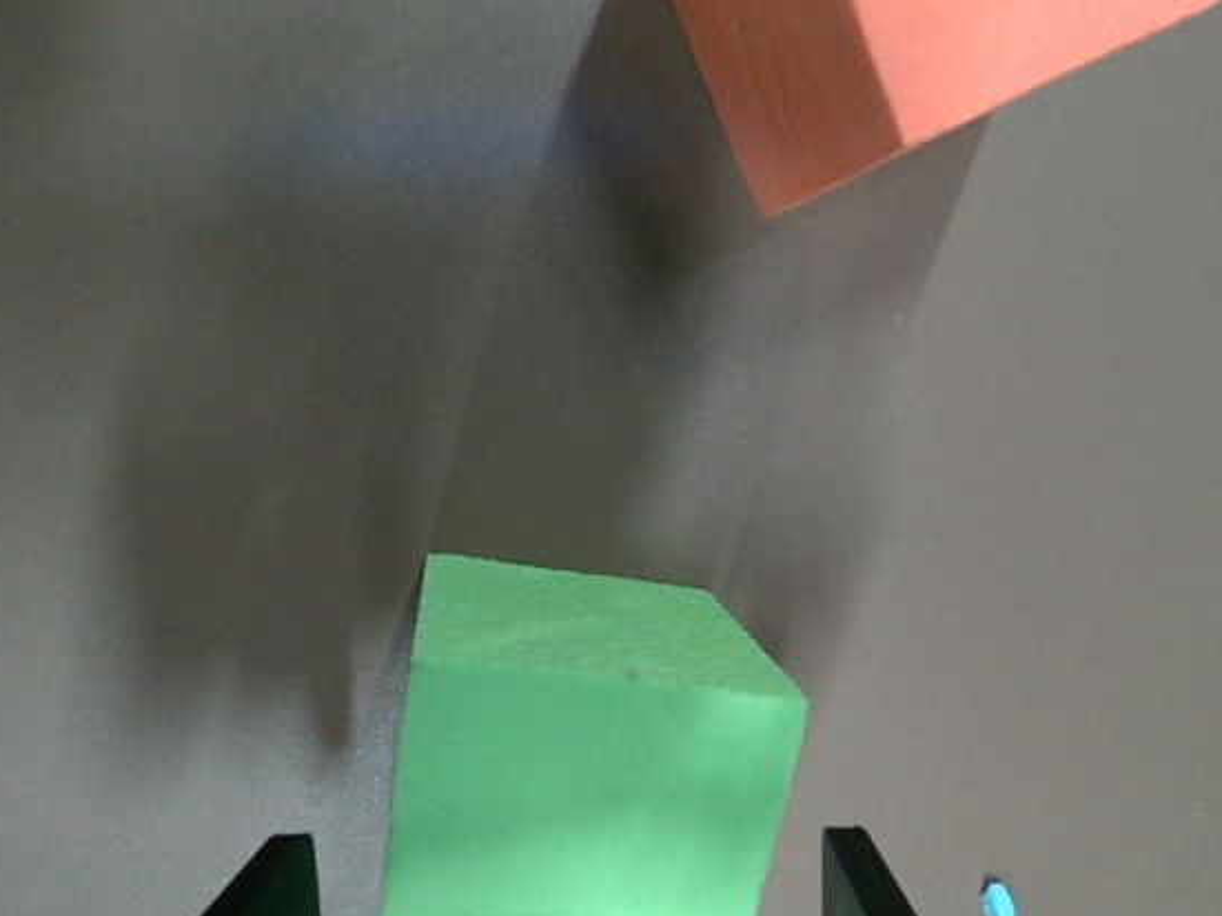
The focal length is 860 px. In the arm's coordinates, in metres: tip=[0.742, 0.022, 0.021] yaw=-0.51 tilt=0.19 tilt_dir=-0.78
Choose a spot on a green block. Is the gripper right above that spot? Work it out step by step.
Green block: at (602, 733)
Where the gripper would land: (571, 848)
Gap right in the picture ≈ 0.000 m
Gap up in the picture ≈ 0.037 m
Picture right, in the arm's axes = (cos(yaw), sin(yaw)) = (cos(-0.51), sin(-0.51)) = (0.873, -0.488)
Picture up, in the arm's axes = (-sin(yaw), cos(yaw)) = (0.488, 0.873)
Move = gap right × picture right + gap up × picture up = 0.000 × (0.873, -0.488) + 0.037 × (0.488, 0.873) = (0.018, 0.032) m
Target = tip + move = (0.742, 0.022) + (0.018, 0.032) = (0.760, 0.054) m
Distance to move = √(0.018² + 0.032²) = 0.037 m
Lined up (within 0.02 m)? 0.037 ≥ 0.02, so no
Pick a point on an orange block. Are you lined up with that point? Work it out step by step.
Orange block: at (828, 87)
Where the gripper would land: (571, 848)
Gap right in the picture ≈ 0.040 m
Gap up in the picture ≈ 0.133 m
Picture right, in the arm's axes = (cos(yaw), sin(yaw)) = (cos(-0.51), sin(-0.51)) = (0.873, -0.488)
Picture up, in the arm's axes = (-sin(yaw), cos(yaw)) = (0.488, 0.873)
Move = gap right × picture right + gap up × picture up = 0.040 × (0.873, -0.488) + 0.133 × (0.488, 0.873) = (0.100, 0.097) m
Target = tip + move = (0.742, 0.022) + (0.100, 0.097) = (0.842, 0.119) m
Distance to move = √(0.100² + 0.097²) = 0.139 m
Lined up (within 0.02 m)? 0.139 ≥ 0.02, so no
